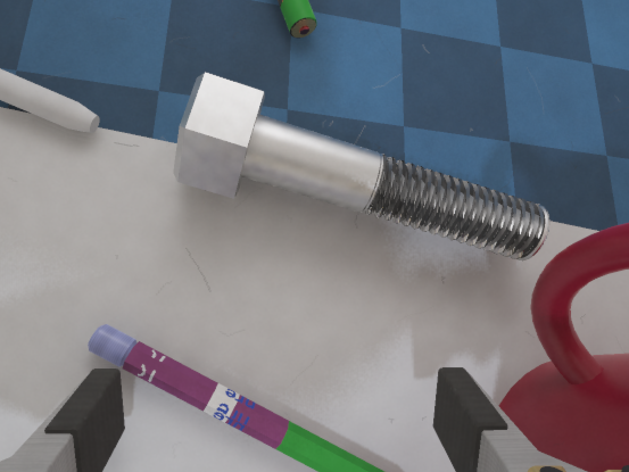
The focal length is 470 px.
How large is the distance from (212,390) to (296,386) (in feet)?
0.086

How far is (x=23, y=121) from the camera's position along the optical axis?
14.3 cm

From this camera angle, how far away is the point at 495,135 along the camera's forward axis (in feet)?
0.605

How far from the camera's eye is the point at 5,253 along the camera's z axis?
132 millimetres

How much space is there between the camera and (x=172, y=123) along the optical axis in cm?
15.5

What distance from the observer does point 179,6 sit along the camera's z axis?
169 mm

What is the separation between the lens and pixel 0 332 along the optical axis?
0.412 feet

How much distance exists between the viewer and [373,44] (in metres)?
0.184

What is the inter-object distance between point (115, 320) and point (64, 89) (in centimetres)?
7.7

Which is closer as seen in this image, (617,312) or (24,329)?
(24,329)

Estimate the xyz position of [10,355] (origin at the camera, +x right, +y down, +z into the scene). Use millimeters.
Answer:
(-83, 33, 124)

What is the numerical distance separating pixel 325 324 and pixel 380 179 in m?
0.048

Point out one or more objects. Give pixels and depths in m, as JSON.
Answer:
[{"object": "battery", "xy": [294, 3], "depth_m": 0.168}, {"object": "pencil", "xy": [255, 420], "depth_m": 0.127}, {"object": "plug", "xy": [30, 97], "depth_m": 0.138}, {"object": "bolt", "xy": [341, 173], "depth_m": 0.136}]

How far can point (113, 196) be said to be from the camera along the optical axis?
0.143m

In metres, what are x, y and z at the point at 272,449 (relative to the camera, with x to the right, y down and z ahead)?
(-0.012, 0.062, 0.133)

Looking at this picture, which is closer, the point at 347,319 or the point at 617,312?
the point at 347,319

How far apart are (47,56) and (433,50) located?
141 millimetres
